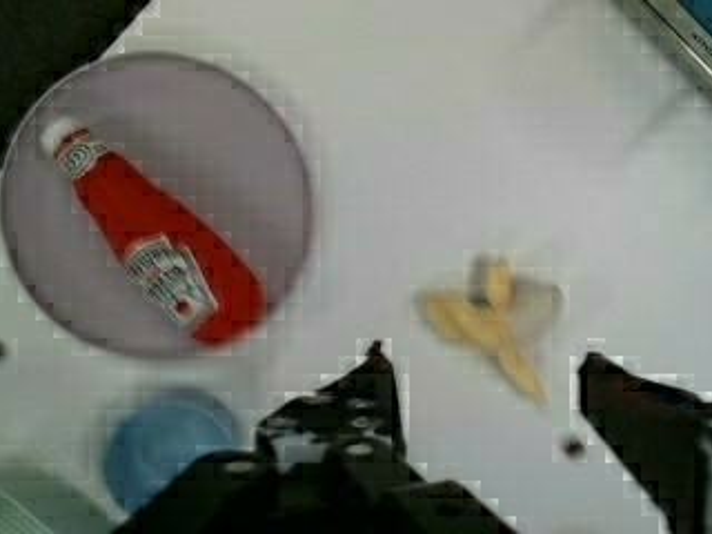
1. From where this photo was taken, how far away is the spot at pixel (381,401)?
The z-distance from the camera to the spot at pixel (381,401) is 13.3 centimetres.
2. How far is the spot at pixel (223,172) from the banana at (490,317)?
The 3D distance between the spot at pixel (223,172) and the banana at (490,317) comes to 25.1 centimetres.
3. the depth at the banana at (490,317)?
From the viewpoint of this photo, the banana at (490,317) is 56.7 centimetres away.
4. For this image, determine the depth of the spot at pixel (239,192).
The estimated depth of the spot at pixel (239,192) from the camera is 56.3 centimetres.
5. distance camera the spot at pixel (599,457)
In camera coordinates, the spot at pixel (599,457) has a depth of 57.0 centimetres.
